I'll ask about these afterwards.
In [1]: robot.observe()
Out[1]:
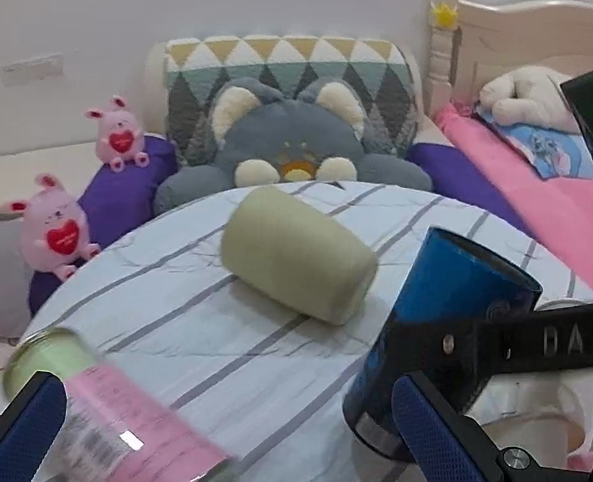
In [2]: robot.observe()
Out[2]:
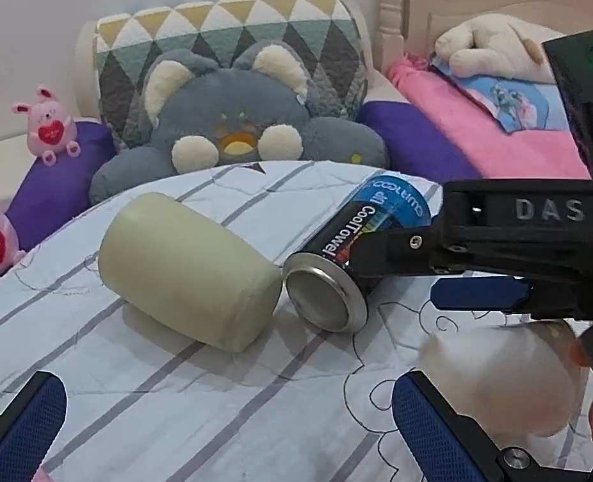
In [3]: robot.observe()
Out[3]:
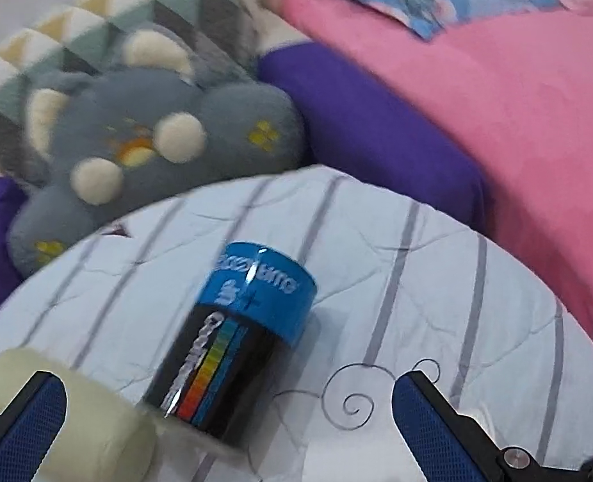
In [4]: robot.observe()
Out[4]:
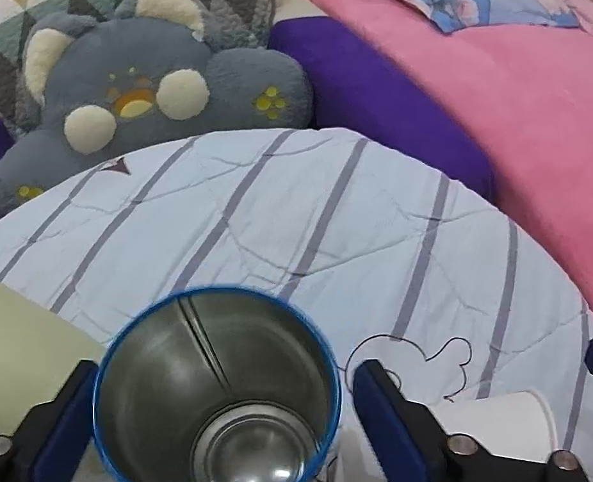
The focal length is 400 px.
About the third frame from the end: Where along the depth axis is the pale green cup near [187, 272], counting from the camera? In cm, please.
22 centimetres
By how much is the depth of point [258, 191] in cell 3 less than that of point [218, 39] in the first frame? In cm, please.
66 centimetres
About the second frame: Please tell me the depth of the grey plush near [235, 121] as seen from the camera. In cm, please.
79 centimetres
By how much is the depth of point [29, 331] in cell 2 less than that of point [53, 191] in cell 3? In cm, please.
42 centimetres
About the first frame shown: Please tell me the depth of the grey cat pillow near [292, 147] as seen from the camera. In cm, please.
87 centimetres
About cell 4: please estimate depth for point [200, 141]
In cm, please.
30 centimetres
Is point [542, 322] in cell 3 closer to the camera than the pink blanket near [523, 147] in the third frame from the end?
yes
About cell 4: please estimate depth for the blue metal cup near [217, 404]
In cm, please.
13 centimetres
